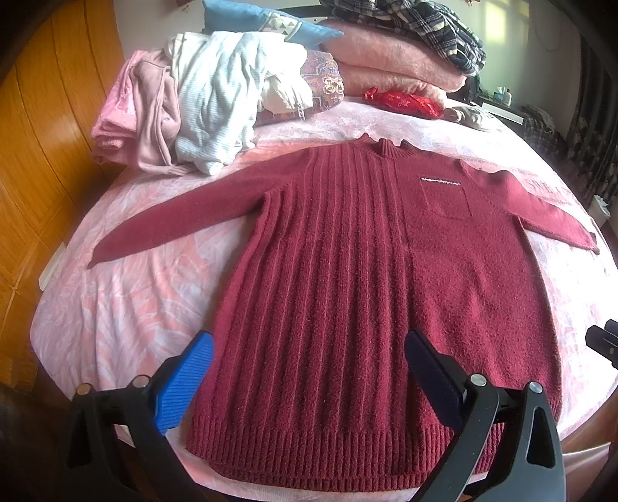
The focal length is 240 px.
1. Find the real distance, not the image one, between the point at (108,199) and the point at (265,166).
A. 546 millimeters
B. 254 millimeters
A. 546 millimeters
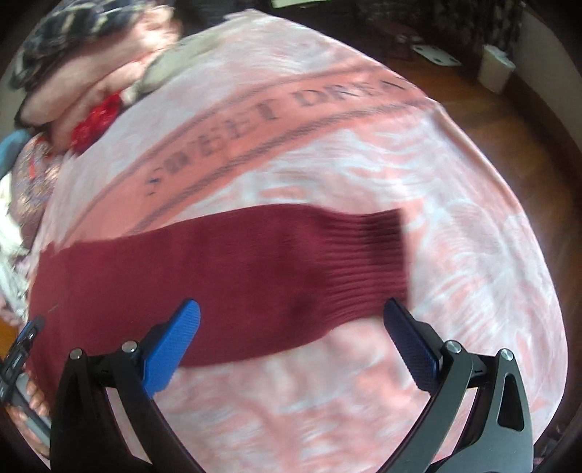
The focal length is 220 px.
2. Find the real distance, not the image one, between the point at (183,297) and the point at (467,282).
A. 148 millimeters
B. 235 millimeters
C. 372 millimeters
B. 235 millimeters
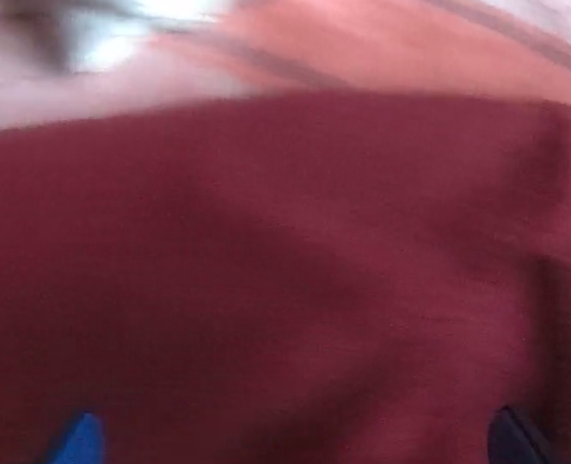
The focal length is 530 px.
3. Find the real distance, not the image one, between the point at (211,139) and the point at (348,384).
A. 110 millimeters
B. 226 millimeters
A. 110 millimeters
